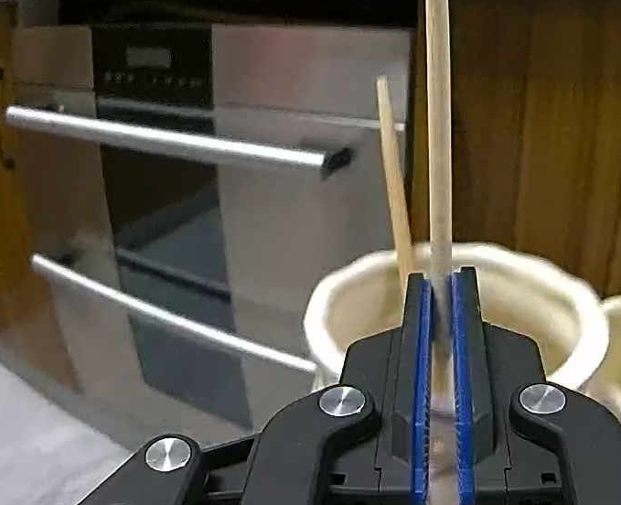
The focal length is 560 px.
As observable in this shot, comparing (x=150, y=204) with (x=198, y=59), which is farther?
(x=150, y=204)

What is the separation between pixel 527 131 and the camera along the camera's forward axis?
395 millimetres

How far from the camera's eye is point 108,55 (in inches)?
22.96

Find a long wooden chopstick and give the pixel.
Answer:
(436,61)

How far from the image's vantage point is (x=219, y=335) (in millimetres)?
602

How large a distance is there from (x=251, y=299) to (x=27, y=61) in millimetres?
442

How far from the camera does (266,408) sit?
2.232 feet

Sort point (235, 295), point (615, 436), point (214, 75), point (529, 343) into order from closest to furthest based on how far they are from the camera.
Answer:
point (615, 436), point (529, 343), point (214, 75), point (235, 295)

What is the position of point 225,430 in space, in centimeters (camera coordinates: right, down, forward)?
(-12.5, 24.6, 75.1)

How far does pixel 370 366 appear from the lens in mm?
98

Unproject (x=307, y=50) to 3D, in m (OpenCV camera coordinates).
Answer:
(-0.006, -0.169, 0.459)

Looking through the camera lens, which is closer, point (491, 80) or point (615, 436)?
point (615, 436)

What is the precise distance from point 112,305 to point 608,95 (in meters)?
0.60

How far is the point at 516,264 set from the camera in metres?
0.17

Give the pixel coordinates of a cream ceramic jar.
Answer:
[541, 308]

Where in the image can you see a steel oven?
[208,134]

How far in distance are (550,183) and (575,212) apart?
31mm

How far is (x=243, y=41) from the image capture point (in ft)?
1.60

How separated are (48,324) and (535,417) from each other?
0.97 metres

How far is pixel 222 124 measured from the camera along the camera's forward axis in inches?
21.04
